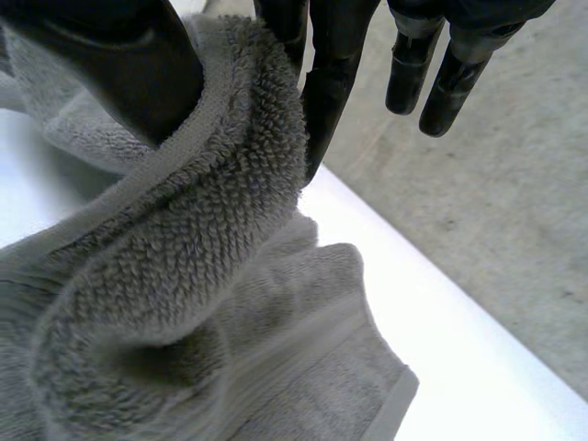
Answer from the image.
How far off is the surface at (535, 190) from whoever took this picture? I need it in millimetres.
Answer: Looks like 570 millimetres.
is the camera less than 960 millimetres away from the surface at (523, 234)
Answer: yes
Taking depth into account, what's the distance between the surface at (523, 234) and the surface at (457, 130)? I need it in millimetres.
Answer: ~204 millimetres
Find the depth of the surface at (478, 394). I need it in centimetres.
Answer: The camera is 38.3 centimetres from the surface at (478, 394).
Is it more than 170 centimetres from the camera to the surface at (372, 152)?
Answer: no
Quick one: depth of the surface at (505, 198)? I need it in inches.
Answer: The surface at (505, 198) sits about 23.3 inches away.
